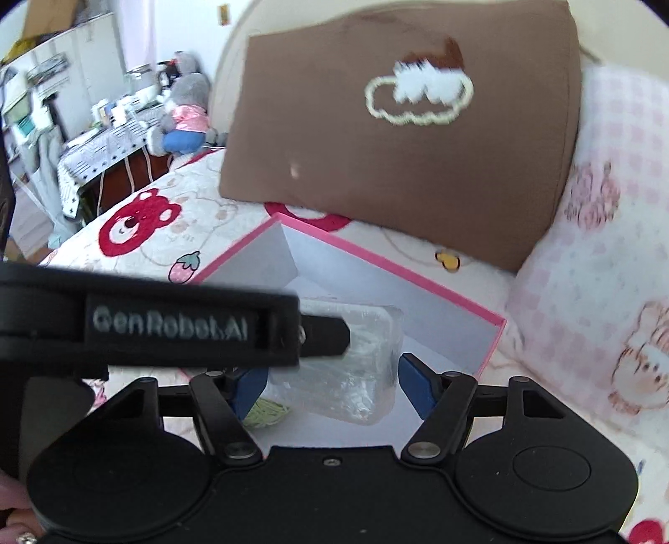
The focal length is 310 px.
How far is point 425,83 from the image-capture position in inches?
11.93

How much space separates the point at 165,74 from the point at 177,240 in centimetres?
110.6

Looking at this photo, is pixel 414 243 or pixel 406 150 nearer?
pixel 406 150

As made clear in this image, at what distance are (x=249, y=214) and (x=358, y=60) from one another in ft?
1.134

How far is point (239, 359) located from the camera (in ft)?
0.234

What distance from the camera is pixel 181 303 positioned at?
0.207 ft

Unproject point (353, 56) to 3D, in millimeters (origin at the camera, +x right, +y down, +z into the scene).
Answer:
(32, -347, 366)

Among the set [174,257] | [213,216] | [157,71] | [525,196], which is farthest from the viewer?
[157,71]

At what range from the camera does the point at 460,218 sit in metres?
0.371

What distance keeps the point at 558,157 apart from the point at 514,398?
1.054 feet

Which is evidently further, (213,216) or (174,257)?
(213,216)

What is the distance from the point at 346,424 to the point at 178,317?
0.276m

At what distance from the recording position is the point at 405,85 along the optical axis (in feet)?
1.059

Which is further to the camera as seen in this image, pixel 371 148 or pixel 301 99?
pixel 301 99

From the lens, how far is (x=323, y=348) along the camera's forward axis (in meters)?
0.111

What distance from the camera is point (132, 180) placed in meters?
1.038

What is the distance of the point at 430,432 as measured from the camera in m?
0.062

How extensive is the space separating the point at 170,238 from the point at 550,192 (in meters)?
0.645

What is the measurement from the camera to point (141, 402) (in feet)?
0.241

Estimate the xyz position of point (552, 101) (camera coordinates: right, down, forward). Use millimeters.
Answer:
(236, -202, 222)

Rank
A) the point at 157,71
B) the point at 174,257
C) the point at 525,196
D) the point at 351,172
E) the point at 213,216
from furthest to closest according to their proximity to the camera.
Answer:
the point at 157,71 > the point at 213,216 > the point at 174,257 > the point at 351,172 > the point at 525,196

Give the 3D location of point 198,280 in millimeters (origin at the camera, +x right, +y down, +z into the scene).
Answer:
(-147, -11, 323)

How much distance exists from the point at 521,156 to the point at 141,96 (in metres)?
1.551
